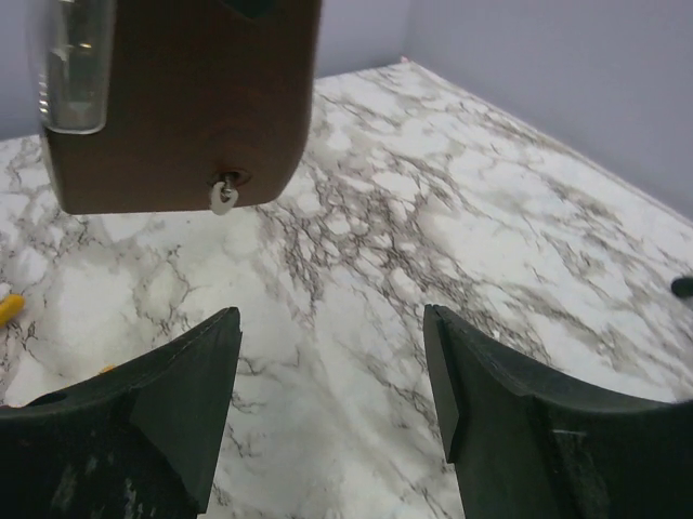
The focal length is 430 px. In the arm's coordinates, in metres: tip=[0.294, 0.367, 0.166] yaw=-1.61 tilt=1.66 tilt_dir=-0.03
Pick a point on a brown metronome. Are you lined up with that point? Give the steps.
Brown metronome: pixel (171, 100)
Where the gripper would land if it went straight down: (314, 472)
Error right in the picture ~ -0.054 m
Error up in the picture ~ 0.034 m
Picture right, in the arm's axes = (cos(yaw), sin(yaw)) = (cos(-1.61), sin(-1.61)) = (-0.039, -0.999)
Picture up, in the arm's axes = (-sin(yaw), cos(yaw)) = (0.999, -0.039)
Move = error right * picture right + error up * picture up = -0.054 * (-0.039, -0.999) + 0.034 * (0.999, -0.039) = (0.036, 0.053) m
New position = tip + move = (0.294, 0.367) + (0.036, 0.053) = (0.330, 0.420) m
Length of the move = sqrt(0.036**2 + 0.053**2) = 0.064 m
Lined up (within 0.02 m)? 0.064 >= 0.02, so no
